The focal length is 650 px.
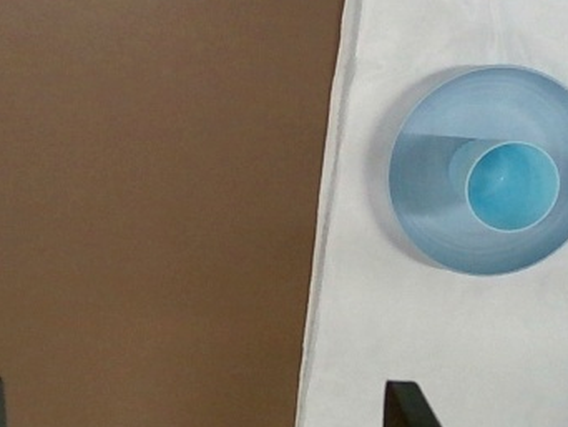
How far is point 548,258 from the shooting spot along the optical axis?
65.5cm

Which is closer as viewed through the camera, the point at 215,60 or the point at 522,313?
the point at 215,60

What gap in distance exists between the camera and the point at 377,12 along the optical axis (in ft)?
1.921

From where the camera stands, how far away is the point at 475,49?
1.968 feet

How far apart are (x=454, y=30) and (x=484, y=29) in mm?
28

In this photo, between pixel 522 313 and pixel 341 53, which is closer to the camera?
pixel 341 53

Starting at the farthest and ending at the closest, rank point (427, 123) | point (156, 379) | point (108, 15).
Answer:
point (156, 379), point (427, 123), point (108, 15)

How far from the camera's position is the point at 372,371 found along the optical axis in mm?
669

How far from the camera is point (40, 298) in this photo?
2.068ft

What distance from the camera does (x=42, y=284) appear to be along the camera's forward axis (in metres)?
0.628

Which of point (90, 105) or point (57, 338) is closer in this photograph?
point (90, 105)

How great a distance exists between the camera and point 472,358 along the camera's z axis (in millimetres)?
674

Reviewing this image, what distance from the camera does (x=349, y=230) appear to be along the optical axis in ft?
2.081

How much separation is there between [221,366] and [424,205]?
0.844 feet

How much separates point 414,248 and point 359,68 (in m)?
0.183

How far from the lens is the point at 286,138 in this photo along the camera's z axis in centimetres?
61.0

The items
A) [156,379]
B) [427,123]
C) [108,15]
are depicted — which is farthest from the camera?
[156,379]

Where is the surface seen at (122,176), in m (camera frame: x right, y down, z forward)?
(-0.156, -0.035, 0.608)

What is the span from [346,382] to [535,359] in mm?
193

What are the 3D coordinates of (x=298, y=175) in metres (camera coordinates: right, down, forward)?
(0.013, -0.037, 0.619)

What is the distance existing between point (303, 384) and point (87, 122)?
0.338m

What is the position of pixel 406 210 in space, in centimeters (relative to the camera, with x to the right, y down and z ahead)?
(11.5, -0.4, 62.5)
